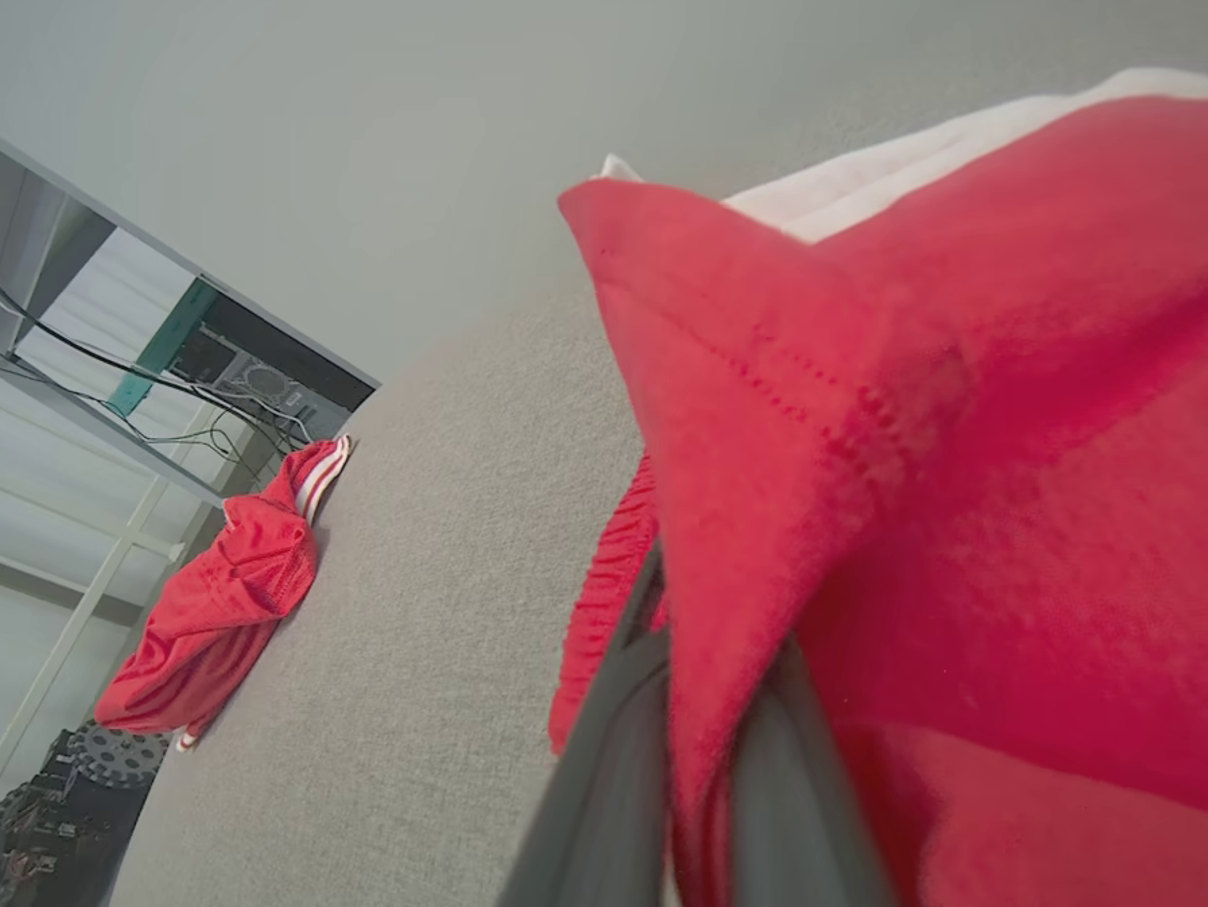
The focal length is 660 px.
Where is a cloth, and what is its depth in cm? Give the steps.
Position in the image: (237, 589)
Endpoints: (135, 731), (343, 437)
Span in pixels = sqrt((343 - 135)**2 + (731 - 437)**2) = 360 px
True span ~ 21.6 cm
Depth = focal length * true span / span in pixels = 660 * 21.6 / 360 = 39.6 cm
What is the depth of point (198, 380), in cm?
131.8
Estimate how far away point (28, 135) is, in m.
0.685
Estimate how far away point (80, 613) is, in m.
1.904
